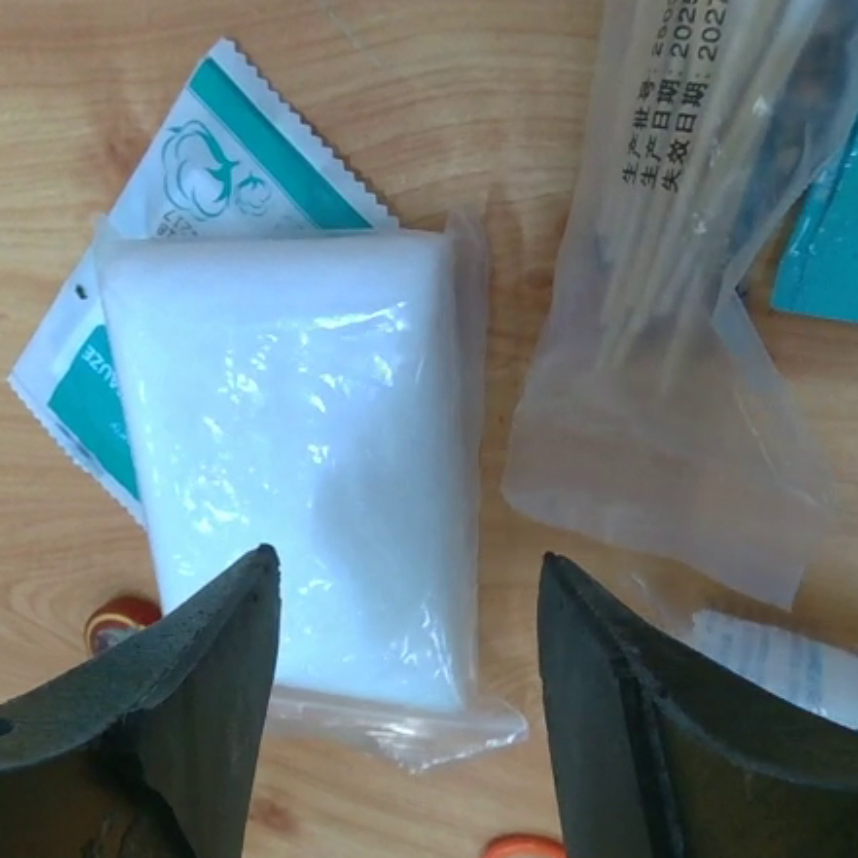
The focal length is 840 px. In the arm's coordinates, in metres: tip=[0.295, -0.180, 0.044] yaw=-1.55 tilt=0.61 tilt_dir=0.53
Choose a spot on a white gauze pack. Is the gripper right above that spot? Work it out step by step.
White gauze pack: at (296, 345)
Where the gripper would land: (418, 553)
Error right in the image ~ -0.022 m
Error up in the image ~ 0.038 m
Image right, in the arm's axes = (cos(yaw), sin(yaw)) = (cos(-1.55), sin(-1.55)) = (0.021, -1.000)
Image up, in the arm's axes = (-sin(yaw), cos(yaw)) = (1.000, 0.021)
Move = error right * image right + error up * image up = -0.022 * (0.021, -1.000) + 0.038 * (1.000, 0.021) = (0.038, 0.023) m
Target = tip + move = (0.295, -0.180) + (0.038, 0.023) = (0.333, -0.157) m
Length of the move = sqrt(0.038**2 + 0.023**2) = 0.044 m
Lined up (within 0.02 m)? 0.044 >= 0.02, so no
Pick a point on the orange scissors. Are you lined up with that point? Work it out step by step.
Orange scissors: at (520, 845)
Where the gripper would land: (418, 553)
Error right in the image ~ 0.020 m
Error up in the image ~ -0.089 m
Image right, in the arm's axes = (cos(yaw), sin(yaw)) = (cos(-1.55), sin(-1.55)) = (0.021, -1.000)
Image up, in the arm's axes = (-sin(yaw), cos(yaw)) = (1.000, 0.021)
Move = error right * image right + error up * image up = 0.020 * (0.021, -1.000) + (-0.089) * (1.000, 0.021) = (-0.089, -0.022) m
Target = tip + move = (0.295, -0.180) + (-0.089, -0.022) = (0.206, -0.202) m
Length of the move = sqrt((-0.089)**2 + (-0.022)**2) = 0.092 m
Lined up (within 0.02 m)? 0.092 >= 0.02, so no
